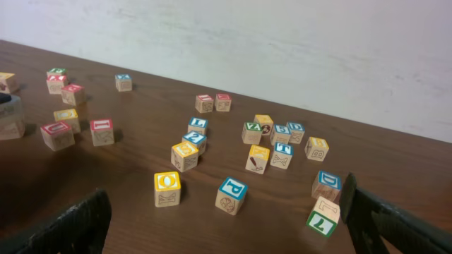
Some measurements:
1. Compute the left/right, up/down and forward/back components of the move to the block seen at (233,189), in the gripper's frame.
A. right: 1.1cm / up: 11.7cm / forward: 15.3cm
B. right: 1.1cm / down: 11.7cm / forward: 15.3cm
B
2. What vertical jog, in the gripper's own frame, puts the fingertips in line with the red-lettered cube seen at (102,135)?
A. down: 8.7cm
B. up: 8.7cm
A
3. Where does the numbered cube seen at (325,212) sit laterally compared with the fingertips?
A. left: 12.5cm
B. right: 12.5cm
B
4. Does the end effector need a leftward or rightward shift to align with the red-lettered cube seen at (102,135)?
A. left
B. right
A
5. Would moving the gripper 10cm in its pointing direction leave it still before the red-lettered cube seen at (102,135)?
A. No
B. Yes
B
